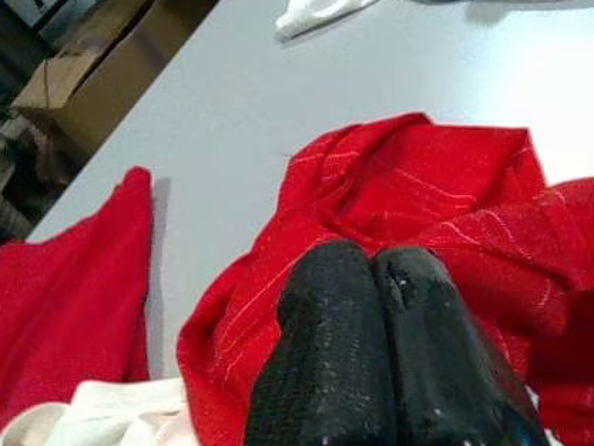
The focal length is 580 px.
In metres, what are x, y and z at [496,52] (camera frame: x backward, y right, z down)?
(-0.384, 0.133, -0.114)

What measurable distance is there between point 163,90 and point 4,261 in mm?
239

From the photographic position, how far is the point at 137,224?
447 millimetres

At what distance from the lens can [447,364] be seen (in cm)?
6.2

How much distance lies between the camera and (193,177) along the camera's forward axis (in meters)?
0.479

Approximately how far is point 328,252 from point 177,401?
170mm

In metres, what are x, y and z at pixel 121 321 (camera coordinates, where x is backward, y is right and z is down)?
(-0.381, -0.113, 0.064)

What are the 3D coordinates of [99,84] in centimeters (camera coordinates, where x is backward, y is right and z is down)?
(-123.6, -41.4, -29.0)

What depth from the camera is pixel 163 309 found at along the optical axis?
39.8 cm

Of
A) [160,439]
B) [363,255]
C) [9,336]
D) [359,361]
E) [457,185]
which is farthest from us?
[9,336]

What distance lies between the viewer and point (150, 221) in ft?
1.491

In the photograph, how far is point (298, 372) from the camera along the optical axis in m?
0.064

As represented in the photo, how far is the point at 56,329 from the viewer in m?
0.397

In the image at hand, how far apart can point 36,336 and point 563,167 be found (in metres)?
0.349

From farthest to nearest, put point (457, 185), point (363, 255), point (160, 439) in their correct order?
point (457, 185) → point (160, 439) → point (363, 255)

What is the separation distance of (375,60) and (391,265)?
1.293 ft

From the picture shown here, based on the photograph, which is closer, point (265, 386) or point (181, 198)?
point (265, 386)

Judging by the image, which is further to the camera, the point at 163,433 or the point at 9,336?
the point at 9,336

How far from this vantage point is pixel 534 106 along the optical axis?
33.8cm

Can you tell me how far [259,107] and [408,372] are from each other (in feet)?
1.459

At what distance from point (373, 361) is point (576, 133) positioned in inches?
11.57

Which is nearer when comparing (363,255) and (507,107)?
(363,255)

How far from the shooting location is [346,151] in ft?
1.089
